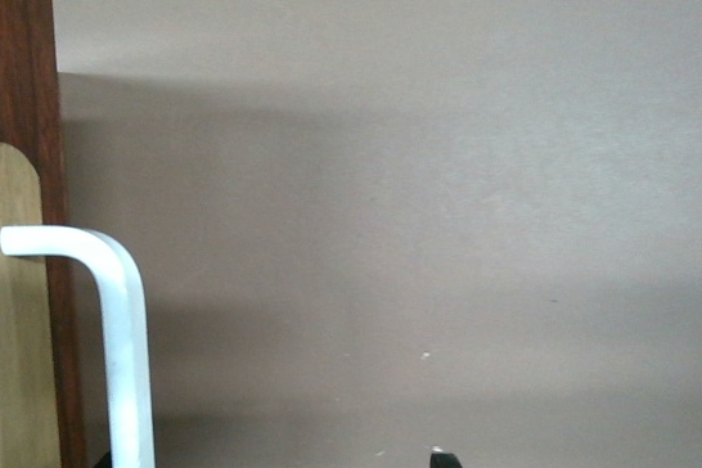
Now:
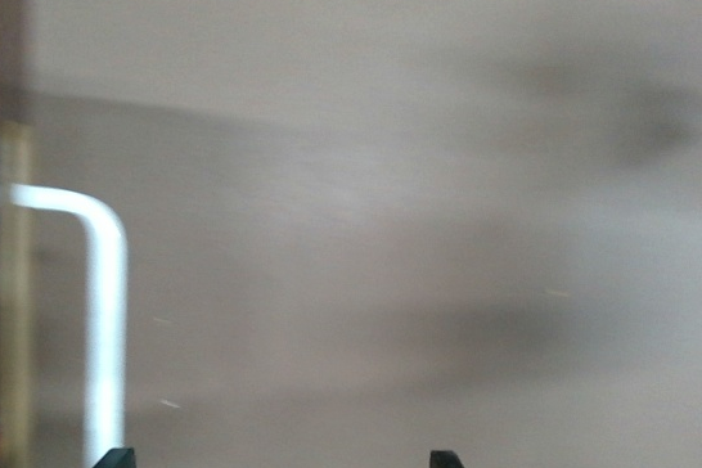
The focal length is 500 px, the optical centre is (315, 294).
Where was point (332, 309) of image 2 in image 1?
[632, 331]
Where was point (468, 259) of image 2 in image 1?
out of view
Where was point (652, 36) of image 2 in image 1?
out of view
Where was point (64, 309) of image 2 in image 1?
[322, 339]
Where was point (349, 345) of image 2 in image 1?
[656, 376]
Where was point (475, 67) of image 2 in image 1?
out of view
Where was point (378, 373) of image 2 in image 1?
[698, 413]
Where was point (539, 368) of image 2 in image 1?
out of view
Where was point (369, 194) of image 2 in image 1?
[684, 180]
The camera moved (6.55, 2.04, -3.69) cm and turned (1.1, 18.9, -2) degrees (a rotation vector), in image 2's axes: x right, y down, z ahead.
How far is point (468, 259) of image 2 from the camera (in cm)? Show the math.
Same point in image 1: out of view, so can't triangulate
Depth ~ 38.3 cm
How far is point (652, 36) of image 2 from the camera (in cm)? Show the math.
Same point in image 1: out of view, so can't triangulate
Depth ~ 41.6 cm
